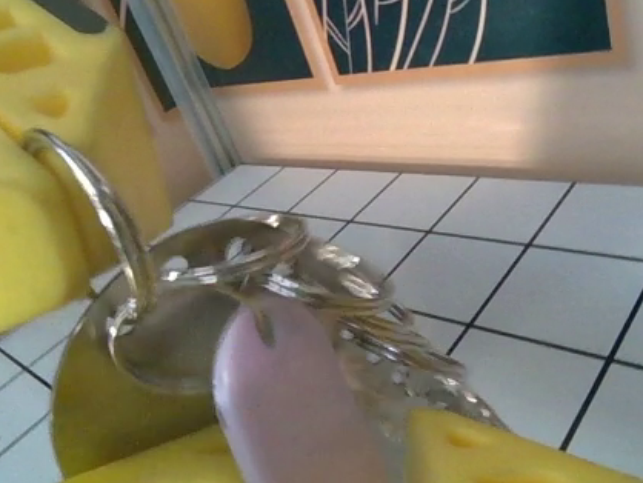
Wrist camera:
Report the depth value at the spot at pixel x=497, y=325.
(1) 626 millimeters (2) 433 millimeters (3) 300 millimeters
2

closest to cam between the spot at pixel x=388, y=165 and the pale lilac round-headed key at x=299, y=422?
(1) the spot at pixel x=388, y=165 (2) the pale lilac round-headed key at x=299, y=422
2

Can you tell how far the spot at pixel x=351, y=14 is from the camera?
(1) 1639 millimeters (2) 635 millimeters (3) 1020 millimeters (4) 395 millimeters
2

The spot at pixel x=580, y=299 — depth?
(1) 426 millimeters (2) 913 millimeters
1

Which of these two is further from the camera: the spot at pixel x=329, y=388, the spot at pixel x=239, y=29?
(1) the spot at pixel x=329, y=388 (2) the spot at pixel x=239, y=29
2

